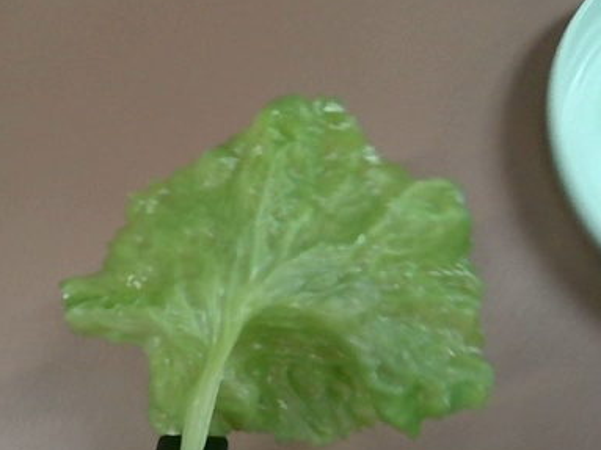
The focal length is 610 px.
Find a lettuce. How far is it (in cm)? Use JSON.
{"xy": [295, 289], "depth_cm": 17.6}
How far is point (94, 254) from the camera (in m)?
0.281
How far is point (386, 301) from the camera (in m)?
0.181
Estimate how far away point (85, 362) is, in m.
0.269
